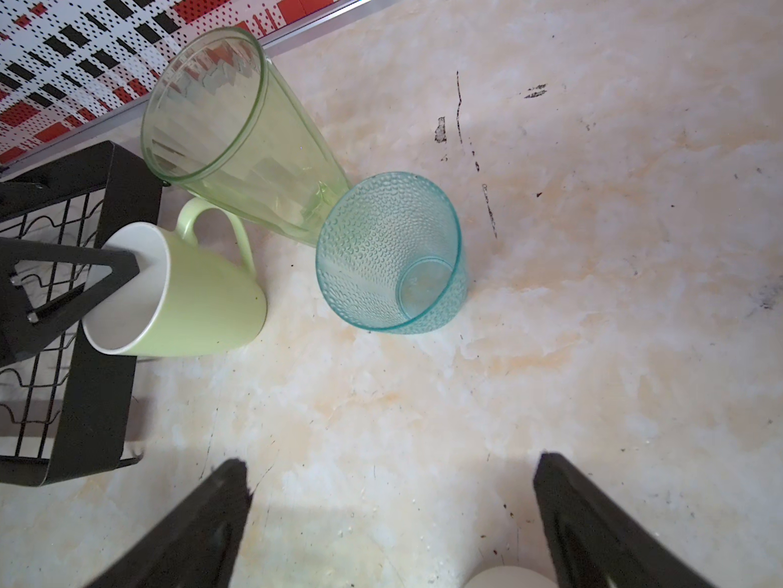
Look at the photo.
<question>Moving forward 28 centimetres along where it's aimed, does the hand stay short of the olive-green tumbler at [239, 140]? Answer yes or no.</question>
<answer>No.</answer>
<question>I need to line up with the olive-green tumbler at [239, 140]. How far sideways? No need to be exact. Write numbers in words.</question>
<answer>Left by seven centimetres.</answer>
